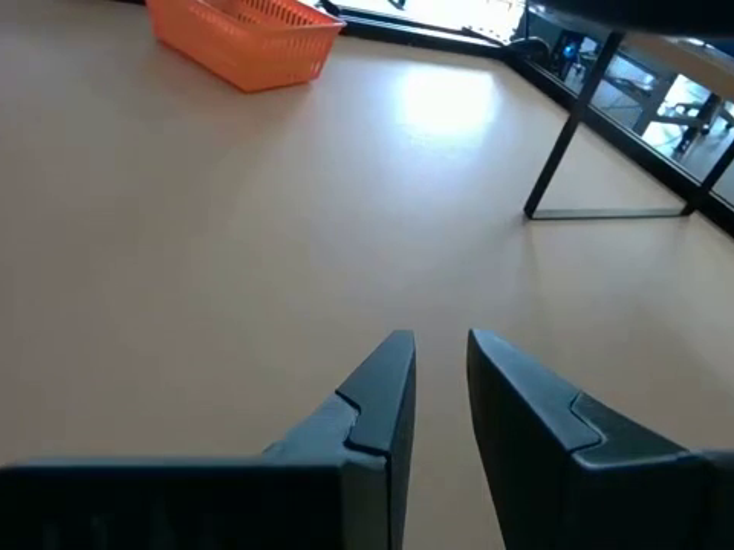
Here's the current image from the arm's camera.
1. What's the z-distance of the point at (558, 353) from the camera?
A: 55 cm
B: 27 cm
B: 27 cm
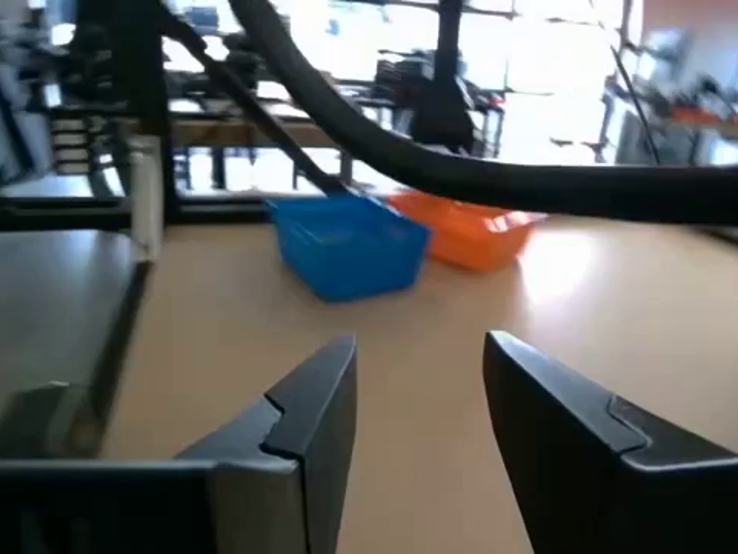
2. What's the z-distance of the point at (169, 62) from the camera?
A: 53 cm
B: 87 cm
A: 53 cm
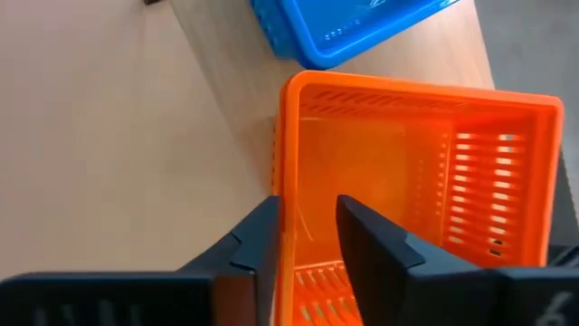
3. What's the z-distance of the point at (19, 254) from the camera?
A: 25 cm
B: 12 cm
A: 25 cm
